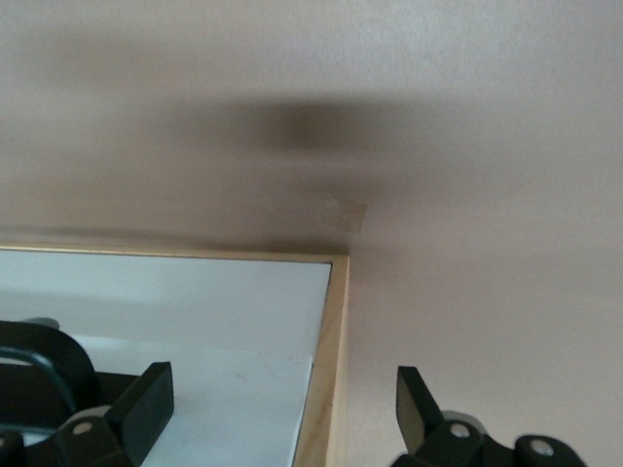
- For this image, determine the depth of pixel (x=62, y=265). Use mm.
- 266 millimetres
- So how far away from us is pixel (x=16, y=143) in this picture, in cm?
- 27.1 centimetres
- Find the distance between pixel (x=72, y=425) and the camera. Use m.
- 0.104 metres
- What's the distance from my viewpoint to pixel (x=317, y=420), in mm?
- 156 millimetres
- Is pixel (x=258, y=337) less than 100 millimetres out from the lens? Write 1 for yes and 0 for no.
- 0
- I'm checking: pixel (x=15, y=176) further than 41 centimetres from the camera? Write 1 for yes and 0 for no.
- 0
